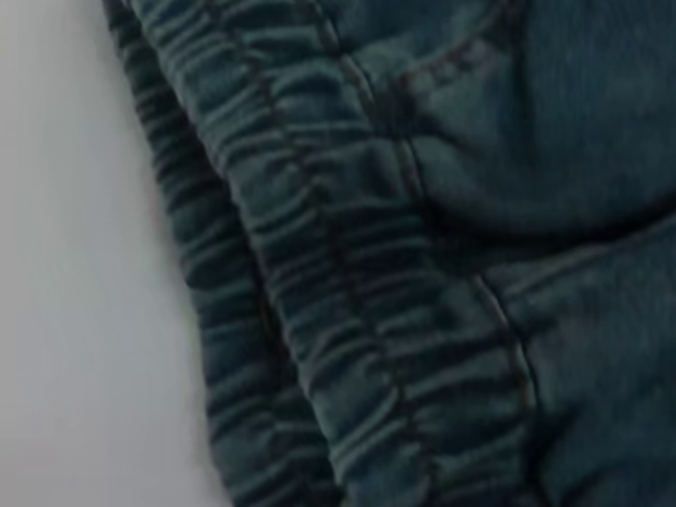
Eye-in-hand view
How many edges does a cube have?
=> Twelve edges
Guess how far the surface at (268, 264) is from the lens.
=> Approx. 24.9 cm
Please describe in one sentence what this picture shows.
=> The picture shows a close-up, slightly blurry view of a blue denim garment with a gathered elastic waistband, lying on a plain pale surface.
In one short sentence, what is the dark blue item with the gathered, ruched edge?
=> It is a denim garment with an elasticated waistband.
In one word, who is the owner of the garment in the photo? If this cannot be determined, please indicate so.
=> Unknown
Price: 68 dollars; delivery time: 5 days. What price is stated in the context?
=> 68 dollars
Can you tell how far the waist at (306, 334) is from the camera?
=> Approx. 24.7 cm
For the log: distance between the surface at (268, 264) and the surface at (551, 85)?
=> Approx. 8.1 cm
